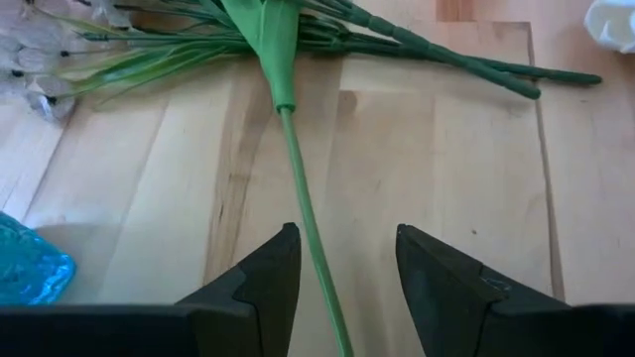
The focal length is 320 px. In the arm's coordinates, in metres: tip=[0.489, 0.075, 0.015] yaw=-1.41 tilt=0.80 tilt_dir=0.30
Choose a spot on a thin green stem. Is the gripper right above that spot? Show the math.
Thin green stem: at (304, 213)
Spot straight below the gripper: (352, 248)
Gap right in the image ≈ -0.018 m
Gap up in the image ≈ 0.014 m
Image right, in the arm's axes = (cos(yaw), sin(yaw)) = (cos(-1.41), sin(-1.41)) = (0.160, -0.987)
Image up, in the arm's axes = (-sin(yaw), cos(yaw)) = (0.987, 0.160)
Move = gap right · image right + gap up · image up = -0.018 · (0.160, -0.987) + 0.014 · (0.987, 0.160) = (0.011, 0.020) m
Goal = tip + move = (0.489, 0.075) + (0.011, 0.020) = (0.500, 0.095) m
Distance to move = √(0.011² + 0.020²) = 0.023 m
Lined up (within 0.02 m)? 0.023 ≥ 0.02, so no
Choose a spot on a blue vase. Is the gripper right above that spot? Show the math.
Blue vase: at (29, 273)
Spot straight below the gripper: (352, 248)
Gap right in the image ≈ -0.115 m
Gap up in the image ≈ -0.011 m
Image right, in the arm's axes = (cos(yaw), sin(yaw)) = (cos(-1.41), sin(-1.41)) = (0.160, -0.987)
Image up, in the arm's axes = (-sin(yaw), cos(yaw)) = (0.987, 0.160)
Move = gap right · image right + gap up · image up = -0.115 · (0.160, -0.987) + (-0.011) · (0.987, 0.160) = (-0.029, 0.112) m
Goal = tip + move = (0.489, 0.075) + (-0.029, 0.112) = (0.460, 0.187) m
Distance to move = √((-0.029)² + 0.112²) = 0.116 m
Lined up (within 0.02 m)? 0.116 ≥ 0.02, so no
